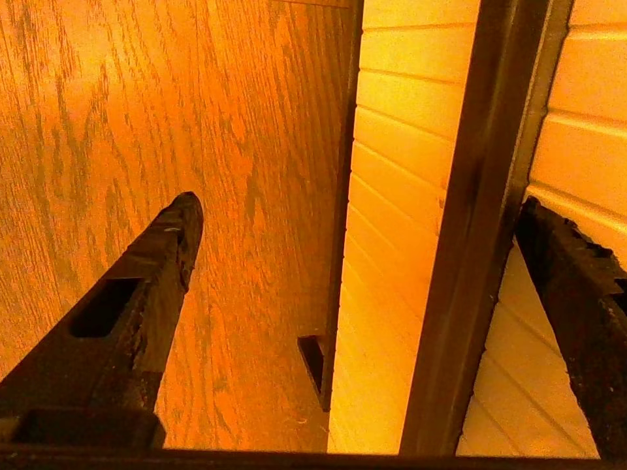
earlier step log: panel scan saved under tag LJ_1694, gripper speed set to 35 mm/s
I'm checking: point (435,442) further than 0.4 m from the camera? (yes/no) No.
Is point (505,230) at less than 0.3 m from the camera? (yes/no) Yes.
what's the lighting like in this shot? Everything is lit in a strong warm yellow-orange tone.
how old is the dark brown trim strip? can't tell from a photo
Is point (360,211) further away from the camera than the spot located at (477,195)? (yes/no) Yes.
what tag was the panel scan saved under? The panel scan was saved under tag LJ_1694.
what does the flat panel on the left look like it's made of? wood or wood-look laminate
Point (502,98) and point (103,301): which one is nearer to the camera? point (103,301)
